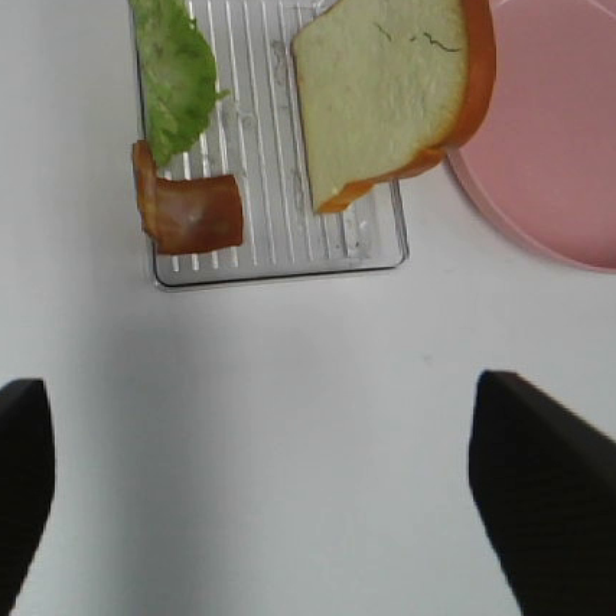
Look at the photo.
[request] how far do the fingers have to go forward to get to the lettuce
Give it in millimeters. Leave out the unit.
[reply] 309
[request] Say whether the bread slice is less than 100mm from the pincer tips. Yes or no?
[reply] No.
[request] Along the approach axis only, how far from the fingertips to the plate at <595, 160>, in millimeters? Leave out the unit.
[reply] 341
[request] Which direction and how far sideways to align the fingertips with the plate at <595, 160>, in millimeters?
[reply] 219 to the right
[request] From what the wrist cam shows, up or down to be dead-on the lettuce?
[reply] up
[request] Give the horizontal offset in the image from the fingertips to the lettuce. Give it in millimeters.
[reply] 41 to the left
